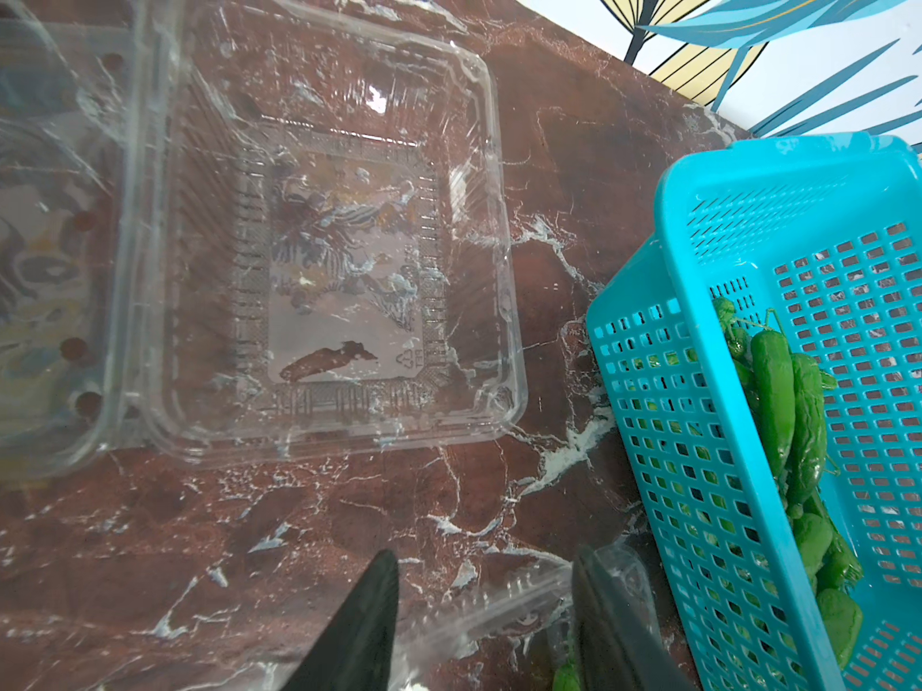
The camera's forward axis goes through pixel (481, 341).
To reach the green pepper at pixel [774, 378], what x, y, z offset in centimeters should be added to the fingertip position? Axes are the camera's: x right, y up, z backward.
19.2, 2.9, -16.0
